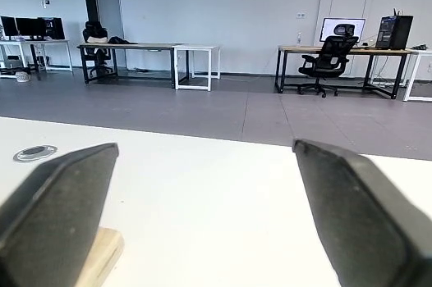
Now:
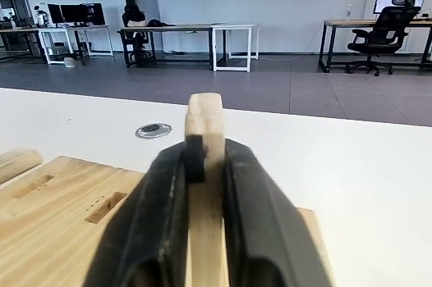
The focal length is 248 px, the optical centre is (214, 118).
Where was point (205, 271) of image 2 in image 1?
out of view
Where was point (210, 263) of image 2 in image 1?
out of view
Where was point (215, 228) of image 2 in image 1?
out of view
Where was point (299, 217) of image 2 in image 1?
on the gripper
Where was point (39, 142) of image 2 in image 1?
out of view
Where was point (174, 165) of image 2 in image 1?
on the gripper
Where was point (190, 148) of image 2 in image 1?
on the gripper
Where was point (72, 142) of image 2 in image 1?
out of view
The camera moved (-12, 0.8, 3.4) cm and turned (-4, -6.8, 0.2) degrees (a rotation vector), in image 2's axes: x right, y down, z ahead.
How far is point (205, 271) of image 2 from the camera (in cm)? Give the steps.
Same point in image 1: out of view, so can't triangulate
Depth by eye ≈ 9.4 cm
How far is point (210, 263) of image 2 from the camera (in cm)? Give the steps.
Same point in image 1: out of view, so can't triangulate
Depth by eye ≈ 9.2 cm
